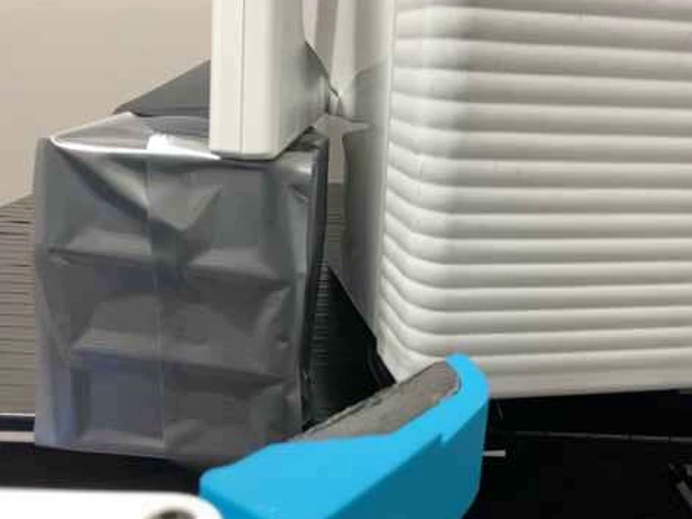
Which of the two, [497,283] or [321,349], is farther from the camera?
[321,349]

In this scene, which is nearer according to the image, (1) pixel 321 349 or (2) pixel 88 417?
(2) pixel 88 417

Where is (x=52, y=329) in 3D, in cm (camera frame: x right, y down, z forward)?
(-9.7, 2.3, 21.8)

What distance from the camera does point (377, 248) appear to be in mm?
225

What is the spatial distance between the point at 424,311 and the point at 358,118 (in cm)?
9.6

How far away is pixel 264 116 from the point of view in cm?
18.6

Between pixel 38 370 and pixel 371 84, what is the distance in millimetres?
152

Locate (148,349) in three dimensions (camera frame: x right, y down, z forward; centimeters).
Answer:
(-6.6, 3.1, 21.9)

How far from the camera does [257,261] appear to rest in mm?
206

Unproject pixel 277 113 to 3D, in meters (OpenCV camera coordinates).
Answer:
(-0.020, -0.042, 0.189)

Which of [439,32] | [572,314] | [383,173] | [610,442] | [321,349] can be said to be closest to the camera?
[439,32]

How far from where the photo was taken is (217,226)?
0.203 metres

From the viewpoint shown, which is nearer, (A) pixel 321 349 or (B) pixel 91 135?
(B) pixel 91 135

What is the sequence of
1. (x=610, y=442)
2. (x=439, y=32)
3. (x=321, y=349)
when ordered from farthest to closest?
(x=321, y=349)
(x=610, y=442)
(x=439, y=32)

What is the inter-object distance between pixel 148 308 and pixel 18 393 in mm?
107

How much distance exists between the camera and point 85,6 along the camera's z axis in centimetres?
75.0

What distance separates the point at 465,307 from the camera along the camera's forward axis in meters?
0.189

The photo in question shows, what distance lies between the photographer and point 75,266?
21.0cm

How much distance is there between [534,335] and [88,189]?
143 millimetres

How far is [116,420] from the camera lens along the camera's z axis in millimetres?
228

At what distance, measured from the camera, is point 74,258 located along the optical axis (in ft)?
0.686

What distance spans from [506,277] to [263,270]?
77mm
